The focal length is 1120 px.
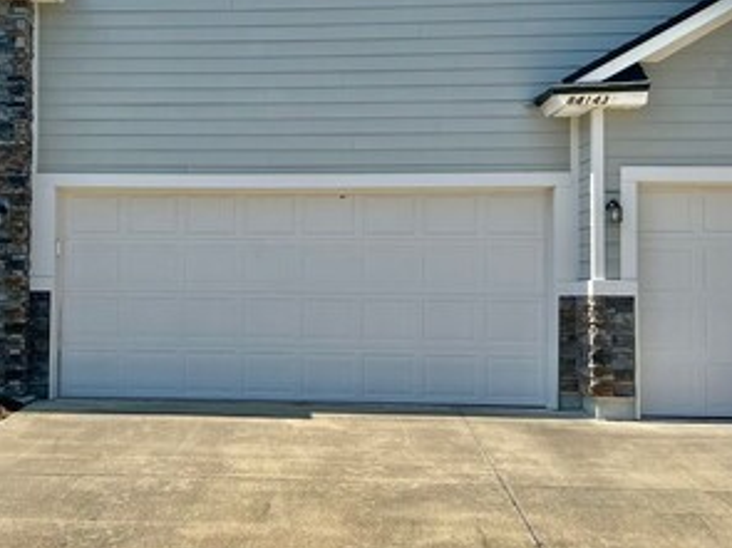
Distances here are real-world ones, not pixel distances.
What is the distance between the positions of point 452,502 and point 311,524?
1.20m

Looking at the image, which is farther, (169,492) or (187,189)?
(187,189)

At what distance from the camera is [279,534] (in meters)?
7.03

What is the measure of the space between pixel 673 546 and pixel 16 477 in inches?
181

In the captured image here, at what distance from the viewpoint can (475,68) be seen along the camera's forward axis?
12.4 metres

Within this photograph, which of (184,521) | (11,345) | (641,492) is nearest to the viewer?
(184,521)

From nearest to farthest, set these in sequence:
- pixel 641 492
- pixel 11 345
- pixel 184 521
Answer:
pixel 184 521, pixel 641 492, pixel 11 345

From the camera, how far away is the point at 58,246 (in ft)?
39.8

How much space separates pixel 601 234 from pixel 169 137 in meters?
4.66

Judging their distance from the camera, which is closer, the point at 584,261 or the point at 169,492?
the point at 169,492

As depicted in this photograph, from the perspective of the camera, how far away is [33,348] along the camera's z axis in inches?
470

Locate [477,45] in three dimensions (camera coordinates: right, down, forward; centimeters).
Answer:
(119, -248, 1242)

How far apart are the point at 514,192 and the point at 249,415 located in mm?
3784

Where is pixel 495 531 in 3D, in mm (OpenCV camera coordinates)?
(795, 1631, 7326)

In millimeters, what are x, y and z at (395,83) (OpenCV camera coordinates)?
(306, -2090, 12371)

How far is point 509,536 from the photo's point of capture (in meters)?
7.24

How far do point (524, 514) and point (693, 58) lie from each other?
5919 mm

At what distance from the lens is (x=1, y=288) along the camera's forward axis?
11.7 meters

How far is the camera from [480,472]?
9008 mm

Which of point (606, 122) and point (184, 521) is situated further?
point (606, 122)

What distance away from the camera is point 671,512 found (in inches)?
316

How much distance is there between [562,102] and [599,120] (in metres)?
0.40

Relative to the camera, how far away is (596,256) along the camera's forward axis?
11718 mm
